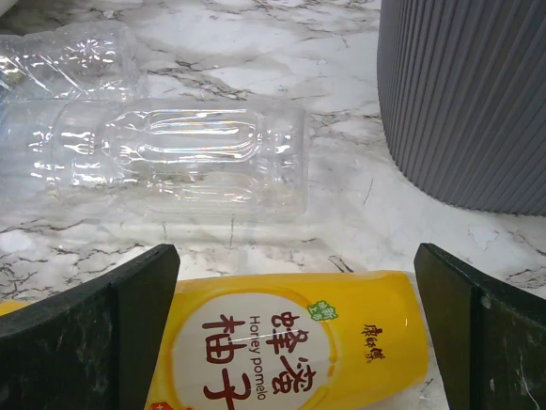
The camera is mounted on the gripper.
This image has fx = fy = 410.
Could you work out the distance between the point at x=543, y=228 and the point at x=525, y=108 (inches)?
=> 3.9
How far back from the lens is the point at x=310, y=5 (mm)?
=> 345
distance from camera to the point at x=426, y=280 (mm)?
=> 133
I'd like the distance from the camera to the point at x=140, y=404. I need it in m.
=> 0.122
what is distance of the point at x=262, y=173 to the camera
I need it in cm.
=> 19.0
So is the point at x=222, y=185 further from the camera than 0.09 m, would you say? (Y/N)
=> Y
